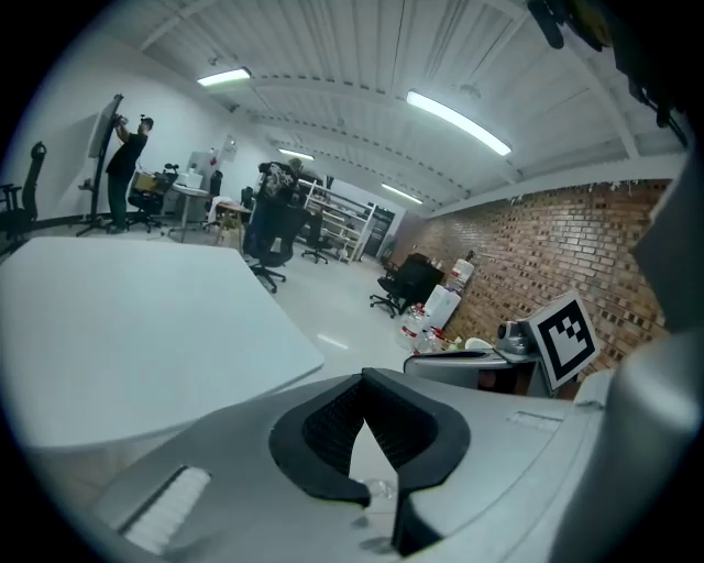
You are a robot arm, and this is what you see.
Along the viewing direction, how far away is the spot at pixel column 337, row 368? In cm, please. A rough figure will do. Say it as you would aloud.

one hundred fourteen centimetres

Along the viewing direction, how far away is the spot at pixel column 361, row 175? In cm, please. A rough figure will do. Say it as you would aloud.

three hundred ninety-six centimetres

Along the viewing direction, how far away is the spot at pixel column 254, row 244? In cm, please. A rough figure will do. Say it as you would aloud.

one hundred forty-five centimetres

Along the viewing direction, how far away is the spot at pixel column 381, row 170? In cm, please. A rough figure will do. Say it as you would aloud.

three hundred sixty-seven centimetres

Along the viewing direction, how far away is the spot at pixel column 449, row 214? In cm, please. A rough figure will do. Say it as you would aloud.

three hundred twenty-two centimetres

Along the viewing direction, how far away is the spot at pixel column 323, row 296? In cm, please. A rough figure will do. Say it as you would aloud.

two hundred twenty centimetres

